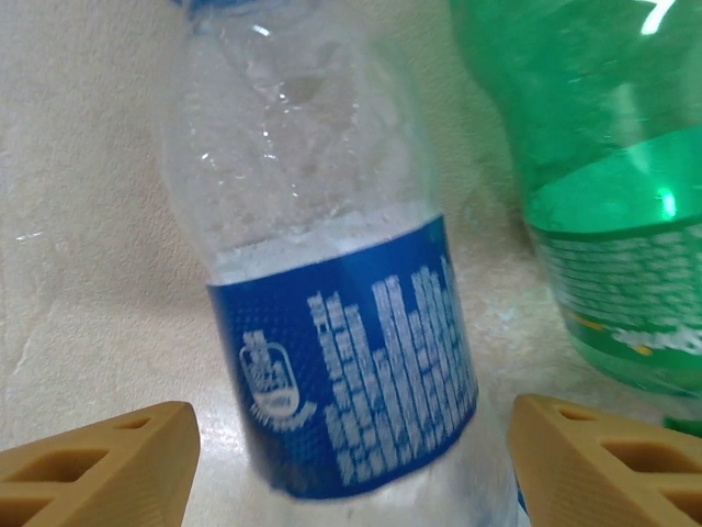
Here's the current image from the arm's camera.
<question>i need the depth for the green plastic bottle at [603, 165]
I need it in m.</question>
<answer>0.085m</answer>
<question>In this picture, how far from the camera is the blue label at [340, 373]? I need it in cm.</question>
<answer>6.9cm</answer>
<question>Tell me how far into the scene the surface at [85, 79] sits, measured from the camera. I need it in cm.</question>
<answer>10.5cm</answer>
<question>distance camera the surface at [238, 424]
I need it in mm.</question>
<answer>129mm</answer>
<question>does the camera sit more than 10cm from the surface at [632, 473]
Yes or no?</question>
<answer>No</answer>
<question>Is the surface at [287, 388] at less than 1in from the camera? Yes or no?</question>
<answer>No</answer>
